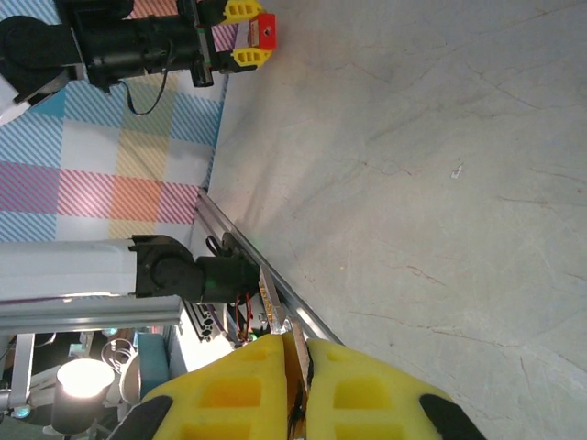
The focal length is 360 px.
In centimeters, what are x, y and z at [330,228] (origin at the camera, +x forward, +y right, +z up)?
(33.8, 3.9, -0.7)

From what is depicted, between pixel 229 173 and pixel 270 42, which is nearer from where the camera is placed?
pixel 270 42

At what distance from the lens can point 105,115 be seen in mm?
631

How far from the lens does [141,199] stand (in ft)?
2.324

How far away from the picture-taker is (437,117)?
24.3cm

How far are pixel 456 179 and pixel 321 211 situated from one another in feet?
0.484

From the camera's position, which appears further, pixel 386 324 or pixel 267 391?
pixel 386 324

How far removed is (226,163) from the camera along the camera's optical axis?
612 mm

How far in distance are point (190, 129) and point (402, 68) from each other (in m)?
0.515

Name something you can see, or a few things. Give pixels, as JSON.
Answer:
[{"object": "key", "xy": [271, 301]}]

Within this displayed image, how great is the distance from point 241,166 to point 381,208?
314mm

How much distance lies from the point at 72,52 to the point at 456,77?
13.33 inches

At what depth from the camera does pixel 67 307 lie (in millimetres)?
691

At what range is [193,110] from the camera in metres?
0.692

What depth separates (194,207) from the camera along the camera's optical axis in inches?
29.98

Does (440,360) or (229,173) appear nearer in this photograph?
(440,360)

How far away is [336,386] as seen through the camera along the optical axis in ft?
0.230

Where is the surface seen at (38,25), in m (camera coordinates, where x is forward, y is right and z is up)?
(0.323, -0.227, 0.177)
